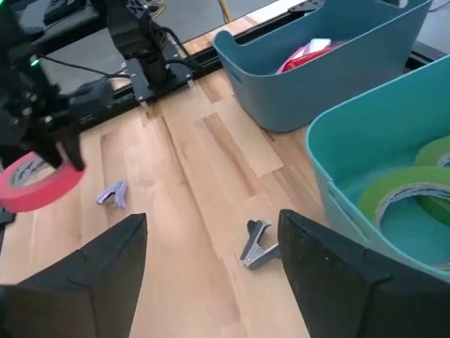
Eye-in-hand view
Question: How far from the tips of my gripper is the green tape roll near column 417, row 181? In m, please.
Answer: 0.293m

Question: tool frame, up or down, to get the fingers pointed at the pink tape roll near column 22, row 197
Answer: Down

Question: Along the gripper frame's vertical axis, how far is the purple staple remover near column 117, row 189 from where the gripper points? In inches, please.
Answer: 5.6in down

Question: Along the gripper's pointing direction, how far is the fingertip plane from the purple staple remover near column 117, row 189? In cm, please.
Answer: 34.6cm

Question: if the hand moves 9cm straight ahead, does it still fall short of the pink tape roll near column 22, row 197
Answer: Yes

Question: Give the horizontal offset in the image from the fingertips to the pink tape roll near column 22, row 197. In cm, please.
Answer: 20.4cm left

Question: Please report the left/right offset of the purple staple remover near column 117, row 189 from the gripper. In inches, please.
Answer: 4.8in left

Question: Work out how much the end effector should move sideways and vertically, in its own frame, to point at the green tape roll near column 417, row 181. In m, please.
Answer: 0.221m right, 0.060m down

